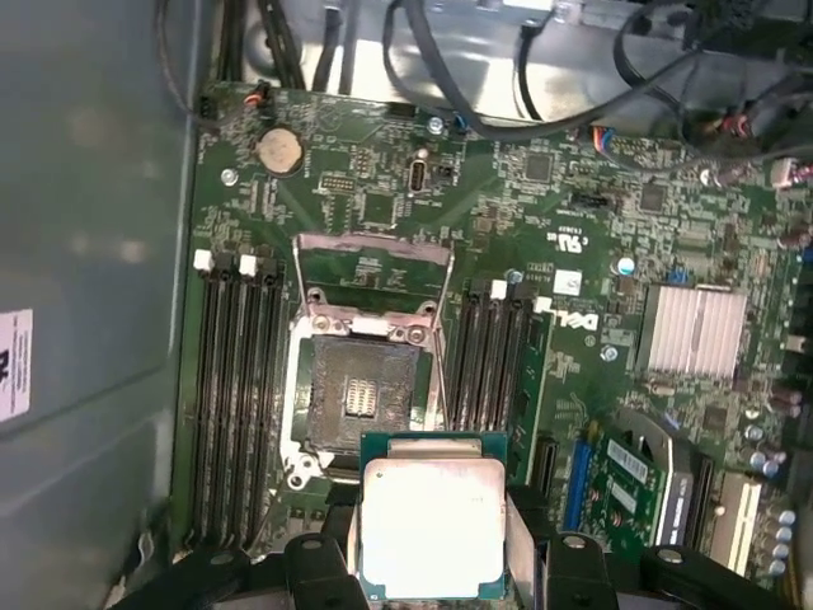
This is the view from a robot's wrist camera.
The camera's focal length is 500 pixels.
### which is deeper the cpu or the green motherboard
The green motherboard.

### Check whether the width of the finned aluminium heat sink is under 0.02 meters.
No.

